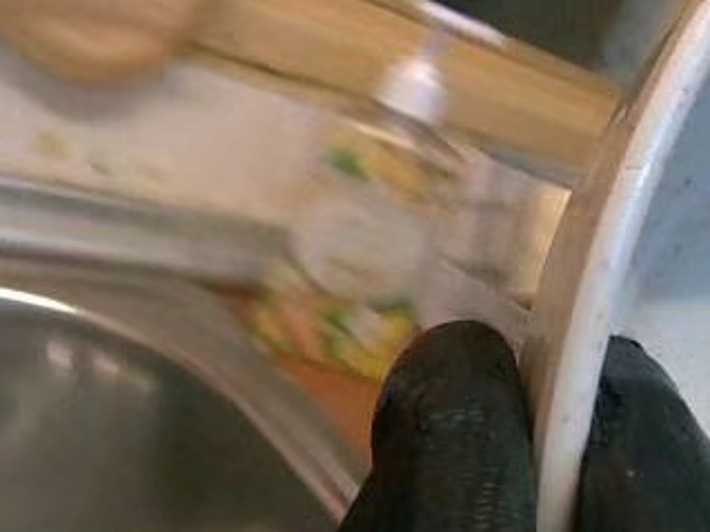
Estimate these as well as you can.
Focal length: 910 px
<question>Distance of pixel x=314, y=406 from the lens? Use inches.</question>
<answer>16 in</answer>
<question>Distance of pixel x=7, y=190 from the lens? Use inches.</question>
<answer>18 in</answer>
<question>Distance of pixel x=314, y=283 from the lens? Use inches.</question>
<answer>18 in</answer>
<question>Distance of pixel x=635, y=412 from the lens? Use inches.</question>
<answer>3 in</answer>
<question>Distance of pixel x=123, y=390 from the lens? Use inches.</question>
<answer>16 in</answer>
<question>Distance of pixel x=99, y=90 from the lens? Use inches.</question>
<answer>19 in</answer>
